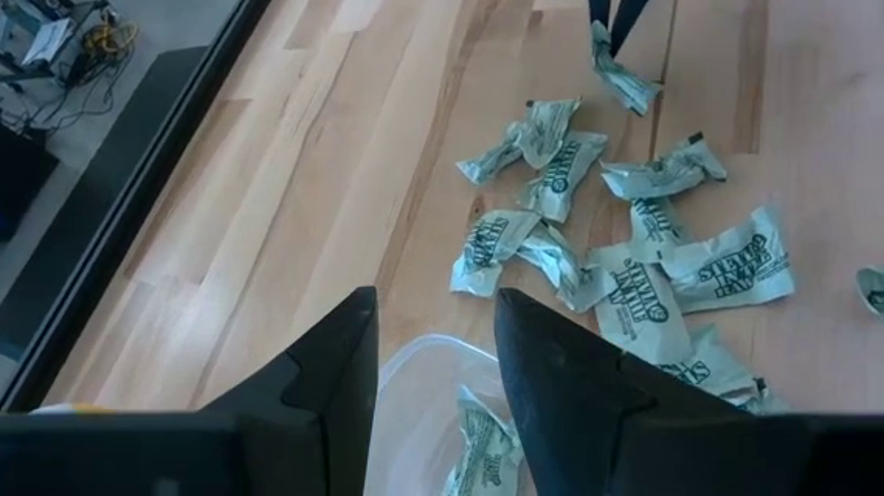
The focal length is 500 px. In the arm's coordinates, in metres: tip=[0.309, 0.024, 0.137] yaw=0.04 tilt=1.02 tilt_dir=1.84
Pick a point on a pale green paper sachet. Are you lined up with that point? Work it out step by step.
Pale green paper sachet: pixel (630, 87)
Going straight down, the gripper lands at: (531, 441)
Offset right in the image ≈ 0.083 m
Offset up in the image ≈ 0.163 m
Image right, in the arm's axes = (cos(yaw), sin(yaw)) = (cos(0.04), sin(0.04)) = (0.999, 0.040)
Image up, in the arm's axes = (-sin(yaw), cos(yaw)) = (-0.040, 0.999)
Move = offset right × image right + offset up × image up = 0.083 × (0.999, 0.040) + 0.163 × (-0.040, 0.999) = (0.076, 0.166) m
Goal = tip + move = (0.309, 0.024) + (0.076, 0.166) = (0.385, 0.190) m
Length of the move = √(0.076² + 0.166²) = 0.183 m
Lined up (within 0.02 m)? 0.183 ≥ 0.02, so no
